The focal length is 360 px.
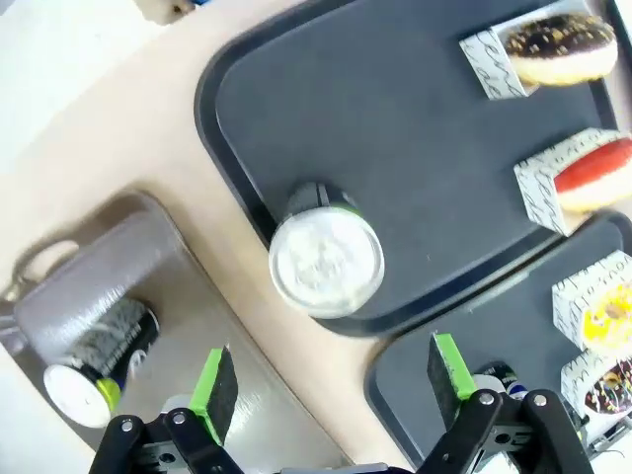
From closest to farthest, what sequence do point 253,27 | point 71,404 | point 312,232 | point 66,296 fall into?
1. point 312,232
2. point 71,404
3. point 253,27
4. point 66,296

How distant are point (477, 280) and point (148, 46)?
0.34 m

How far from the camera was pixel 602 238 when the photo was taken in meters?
0.29

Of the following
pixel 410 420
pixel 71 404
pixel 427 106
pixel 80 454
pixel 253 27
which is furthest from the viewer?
pixel 80 454

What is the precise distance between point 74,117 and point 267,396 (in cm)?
31.2

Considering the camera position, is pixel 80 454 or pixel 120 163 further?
pixel 80 454

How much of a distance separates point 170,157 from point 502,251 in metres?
0.29

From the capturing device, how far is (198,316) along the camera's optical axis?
0.29 meters

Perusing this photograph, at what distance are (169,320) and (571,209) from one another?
1.125 ft

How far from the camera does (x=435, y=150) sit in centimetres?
26.1

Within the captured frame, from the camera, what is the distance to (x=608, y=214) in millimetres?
282

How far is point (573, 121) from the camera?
253 millimetres

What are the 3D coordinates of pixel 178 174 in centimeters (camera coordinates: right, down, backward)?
(-10.7, -5.3, -26.2)

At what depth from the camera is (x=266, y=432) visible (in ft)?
1.13

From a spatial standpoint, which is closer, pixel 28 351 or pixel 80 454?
pixel 28 351

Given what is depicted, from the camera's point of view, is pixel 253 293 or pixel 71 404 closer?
pixel 71 404

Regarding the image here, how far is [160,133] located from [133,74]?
56 millimetres

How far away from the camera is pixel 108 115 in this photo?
243 millimetres

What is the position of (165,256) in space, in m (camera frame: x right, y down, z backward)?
(-0.124, 0.012, -0.278)

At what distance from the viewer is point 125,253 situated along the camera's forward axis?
27.6 cm

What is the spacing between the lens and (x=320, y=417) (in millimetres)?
344

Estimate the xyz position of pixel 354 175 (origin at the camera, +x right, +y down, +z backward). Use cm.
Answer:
(2.9, -5.0, -26.6)

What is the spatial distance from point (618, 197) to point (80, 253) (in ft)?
1.44
